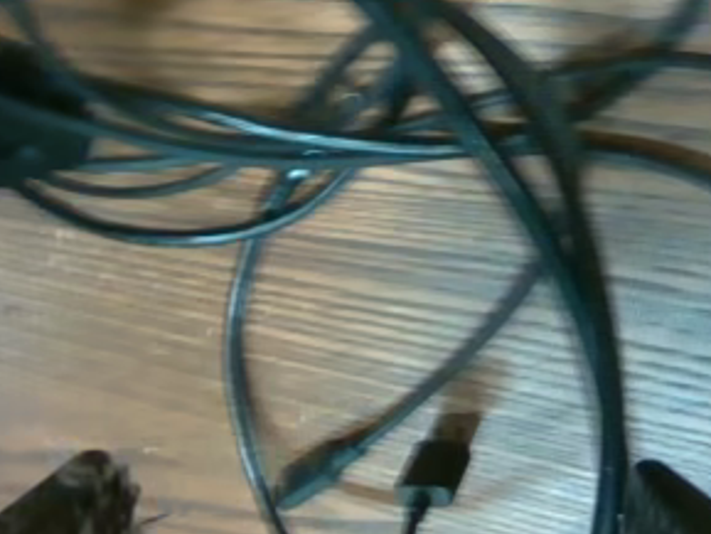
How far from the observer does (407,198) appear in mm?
205

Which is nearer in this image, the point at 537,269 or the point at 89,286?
the point at 537,269

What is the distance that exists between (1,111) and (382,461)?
0.14 m

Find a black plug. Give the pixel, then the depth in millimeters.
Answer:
(444, 461), 228 millimeters

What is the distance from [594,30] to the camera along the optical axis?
170 millimetres

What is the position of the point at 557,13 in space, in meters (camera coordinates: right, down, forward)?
(0.045, -0.056, 0.172)

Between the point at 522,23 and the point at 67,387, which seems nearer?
the point at 522,23

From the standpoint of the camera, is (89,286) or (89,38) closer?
(89,38)

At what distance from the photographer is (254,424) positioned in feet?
0.85

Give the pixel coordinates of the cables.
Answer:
[554,235]

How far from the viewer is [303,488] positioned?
0.26 meters

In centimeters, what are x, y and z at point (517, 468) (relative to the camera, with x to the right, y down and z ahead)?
(4.5, 5.5, 22.3)

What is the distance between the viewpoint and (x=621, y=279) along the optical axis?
18.9 centimetres

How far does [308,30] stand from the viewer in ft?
0.65

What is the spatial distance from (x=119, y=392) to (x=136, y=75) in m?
0.11

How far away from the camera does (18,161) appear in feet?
0.60

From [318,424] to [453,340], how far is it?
0.184 feet

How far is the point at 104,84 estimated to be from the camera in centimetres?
23.1

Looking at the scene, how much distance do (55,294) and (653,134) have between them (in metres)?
0.20
